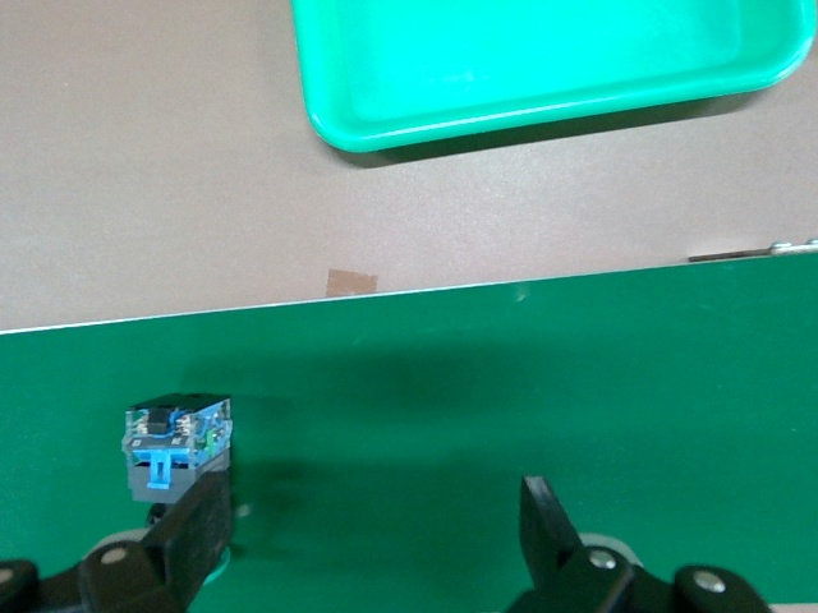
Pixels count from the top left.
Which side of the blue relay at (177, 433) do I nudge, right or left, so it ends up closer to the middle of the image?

left

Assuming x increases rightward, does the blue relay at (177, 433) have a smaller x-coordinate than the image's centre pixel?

yes

